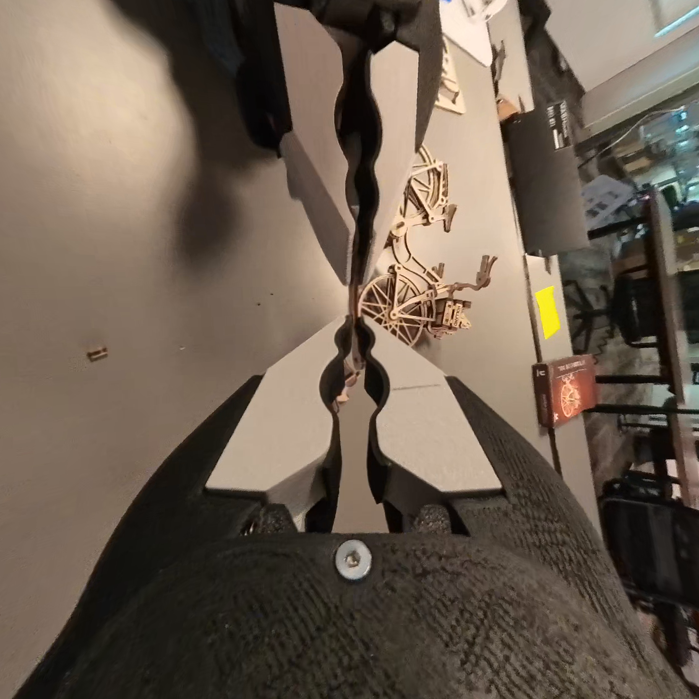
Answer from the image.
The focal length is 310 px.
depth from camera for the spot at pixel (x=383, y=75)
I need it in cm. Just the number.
12.8

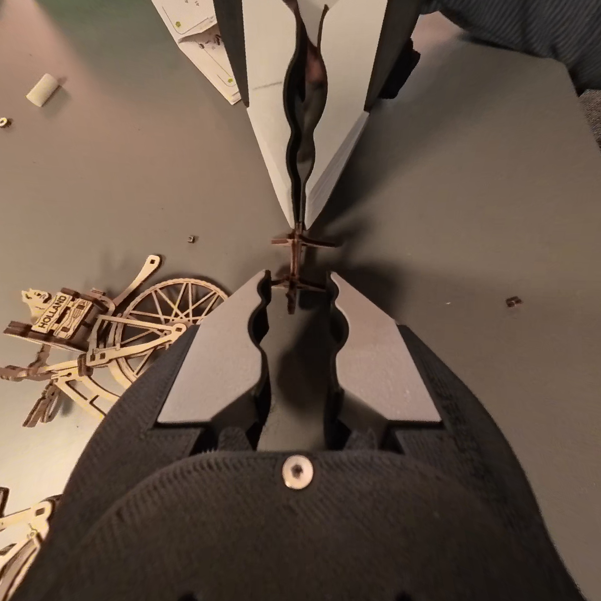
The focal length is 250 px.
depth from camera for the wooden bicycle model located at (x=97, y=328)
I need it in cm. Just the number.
13.6

